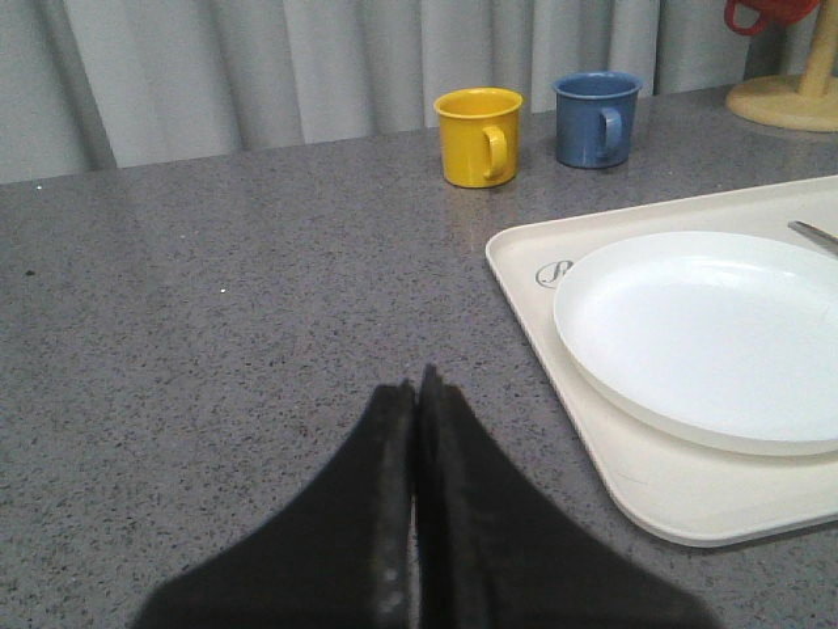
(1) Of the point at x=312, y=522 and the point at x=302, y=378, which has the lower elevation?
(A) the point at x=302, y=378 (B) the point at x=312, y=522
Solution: A
